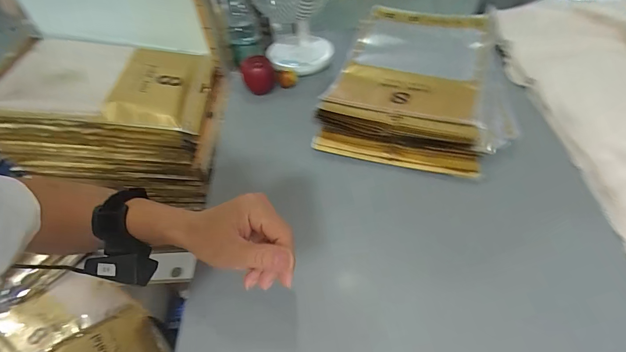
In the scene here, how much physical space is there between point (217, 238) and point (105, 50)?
53.4 cm

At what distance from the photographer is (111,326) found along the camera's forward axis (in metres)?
0.892

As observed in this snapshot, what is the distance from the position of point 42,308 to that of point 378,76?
1.054 meters

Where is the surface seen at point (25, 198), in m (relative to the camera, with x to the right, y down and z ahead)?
(-0.297, 0.023, 0.334)

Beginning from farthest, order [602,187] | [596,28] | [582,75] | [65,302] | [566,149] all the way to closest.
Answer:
[65,302] > [596,28] > [582,75] > [566,149] > [602,187]

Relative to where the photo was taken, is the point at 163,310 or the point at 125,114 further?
the point at 163,310

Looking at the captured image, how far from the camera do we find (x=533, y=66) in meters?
0.633

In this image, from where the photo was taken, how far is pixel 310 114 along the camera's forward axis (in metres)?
0.565

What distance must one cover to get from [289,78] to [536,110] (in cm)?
43.2

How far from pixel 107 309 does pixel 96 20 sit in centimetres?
76.9

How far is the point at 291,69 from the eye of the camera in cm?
64.0

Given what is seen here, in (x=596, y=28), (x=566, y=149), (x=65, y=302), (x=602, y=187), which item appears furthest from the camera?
(x=65, y=302)

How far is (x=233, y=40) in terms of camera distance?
0.600 m

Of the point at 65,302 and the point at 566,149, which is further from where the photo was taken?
the point at 65,302

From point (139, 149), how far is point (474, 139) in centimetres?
54.3

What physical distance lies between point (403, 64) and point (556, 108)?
0.912 feet

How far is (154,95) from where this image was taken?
587 millimetres

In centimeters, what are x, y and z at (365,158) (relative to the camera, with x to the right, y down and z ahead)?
(7.9, -2.6, 48.6)

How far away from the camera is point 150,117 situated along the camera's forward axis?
0.554m

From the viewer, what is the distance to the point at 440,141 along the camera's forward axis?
0.462m

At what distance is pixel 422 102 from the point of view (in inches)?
20.95

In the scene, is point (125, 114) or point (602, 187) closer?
point (602, 187)

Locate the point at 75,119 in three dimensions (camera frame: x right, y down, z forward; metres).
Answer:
(-0.379, -0.091, 0.516)
